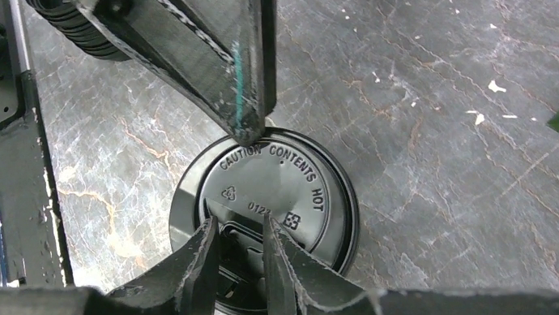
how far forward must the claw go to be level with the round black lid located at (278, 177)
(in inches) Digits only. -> 0.8
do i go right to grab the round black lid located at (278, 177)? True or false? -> True.
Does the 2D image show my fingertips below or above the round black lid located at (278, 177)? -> Below.
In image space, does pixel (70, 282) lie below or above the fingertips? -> Below.
